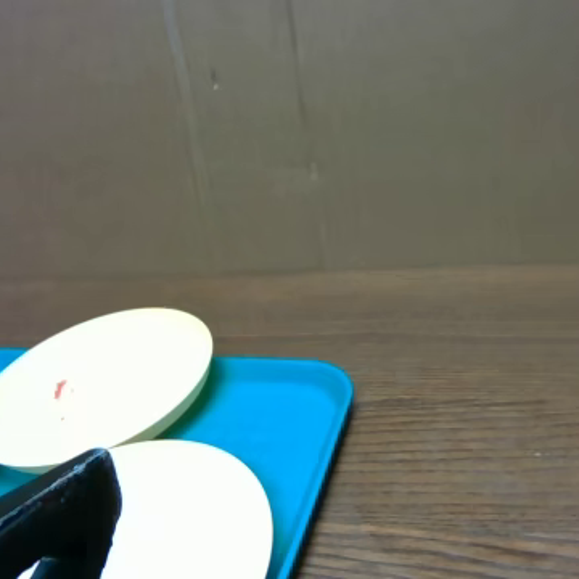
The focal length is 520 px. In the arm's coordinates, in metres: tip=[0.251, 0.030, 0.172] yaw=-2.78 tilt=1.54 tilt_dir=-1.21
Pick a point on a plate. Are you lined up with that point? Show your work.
Plate: pixel (100, 386)
Going straight down, the gripper lands: below the image
Error right in the image ~ -0.245 m
Error up in the image ~ 0.289 m
Image right, in the arm's axes = (cos(yaw), sin(yaw)) = (cos(-2.78), sin(-2.78)) = (-0.935, -0.354)
Image up, in the arm's axes = (-sin(yaw), cos(yaw)) = (0.354, -0.935)
Move = error right * image right + error up * image up = -0.245 * (-0.935, -0.354) + 0.289 * (0.354, -0.935) = (0.331, -0.183) m
Goal = tip + move = (0.251, 0.030) + (0.331, -0.183) = (0.582, -0.153) m
Length of the move = sqrt(0.331**2 + (-0.183)**2) = 0.378 m
Lined up (within 0.02 m)? 0.378 >= 0.02, so no
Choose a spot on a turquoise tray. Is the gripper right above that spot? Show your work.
Turquoise tray: pixel (267, 412)
Going straight down, the gripper lands: below the image
Error right in the image ~ -0.094 m
Error up in the image ~ 0.247 m
Image right, in the arm's axes = (cos(yaw), sin(yaw)) = (cos(-2.78), sin(-2.78)) = (-0.935, -0.354)
Image up, in the arm's axes = (-sin(yaw), cos(yaw)) = (0.354, -0.935)
Move = error right * image right + error up * image up = -0.094 * (-0.935, -0.354) + 0.247 * (0.354, -0.935) = (0.175, -0.198) m
Goal = tip + move = (0.251, 0.030) + (0.175, -0.198) = (0.426, -0.168) m
Length of the move = sqrt(0.175**2 + (-0.198)**2) = 0.264 m
Lined up (within 0.02 m)? 0.264 >= 0.02, so no
